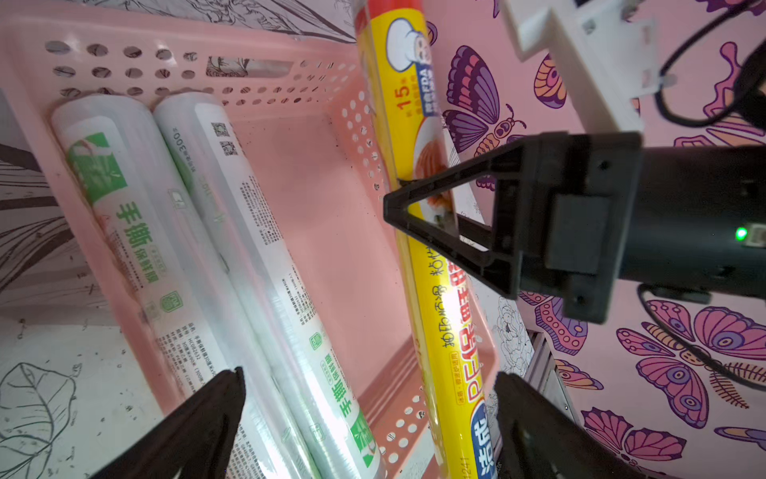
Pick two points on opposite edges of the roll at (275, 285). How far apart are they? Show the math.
Physical span: about 4.2 cm
Edge pixels: (242, 301), (299, 275)
Apparent span = sqrt((299 - 242)^2 + (301 - 275)^2) = 63 px
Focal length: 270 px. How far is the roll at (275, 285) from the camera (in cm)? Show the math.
Distance from the camera = focal length * physical span / apparent span = 270 * 4.2 / 63 = 18.0 cm
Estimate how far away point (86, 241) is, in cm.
11.4
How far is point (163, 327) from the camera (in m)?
0.15
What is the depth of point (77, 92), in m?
0.15
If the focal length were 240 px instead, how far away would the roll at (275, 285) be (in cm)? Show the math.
Distance from the camera = focal length * physical span / apparent span = 240 * 4.2 / 63 = 16.0 cm
